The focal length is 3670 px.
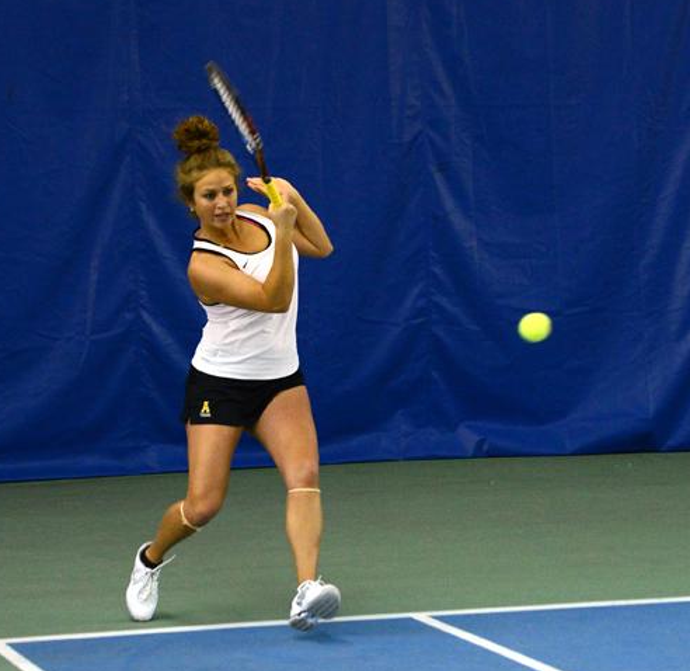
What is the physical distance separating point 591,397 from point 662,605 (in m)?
8.39

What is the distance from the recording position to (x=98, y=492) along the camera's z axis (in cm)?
1771

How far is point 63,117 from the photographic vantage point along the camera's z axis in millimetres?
18375

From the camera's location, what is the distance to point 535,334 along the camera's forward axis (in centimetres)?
1896

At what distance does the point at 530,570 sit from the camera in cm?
1278

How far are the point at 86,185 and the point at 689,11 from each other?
11.4 ft

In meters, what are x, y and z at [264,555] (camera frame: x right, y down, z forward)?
(-0.30, 0.83, 13.83)

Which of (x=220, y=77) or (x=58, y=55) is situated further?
(x=58, y=55)

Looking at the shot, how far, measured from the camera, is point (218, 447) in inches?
428

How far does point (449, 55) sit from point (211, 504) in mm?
8616

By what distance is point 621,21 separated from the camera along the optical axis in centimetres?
1959

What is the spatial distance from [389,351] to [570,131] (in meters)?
1.55

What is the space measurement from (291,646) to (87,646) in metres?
0.61

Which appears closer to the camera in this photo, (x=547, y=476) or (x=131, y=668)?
(x=131, y=668)

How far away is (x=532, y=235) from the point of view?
19.5 m

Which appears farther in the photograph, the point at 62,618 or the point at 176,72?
the point at 176,72

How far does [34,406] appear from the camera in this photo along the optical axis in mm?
18527

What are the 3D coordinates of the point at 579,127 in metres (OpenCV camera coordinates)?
(1.25, -1.11, 19.54)

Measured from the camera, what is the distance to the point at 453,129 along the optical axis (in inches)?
757

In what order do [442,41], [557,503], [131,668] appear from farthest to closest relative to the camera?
[442,41], [557,503], [131,668]

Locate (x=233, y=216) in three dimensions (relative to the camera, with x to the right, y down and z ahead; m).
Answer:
(-0.33, -0.35, 10.73)

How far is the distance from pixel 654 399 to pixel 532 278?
37.1 inches

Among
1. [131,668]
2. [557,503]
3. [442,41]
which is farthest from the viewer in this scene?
[442,41]
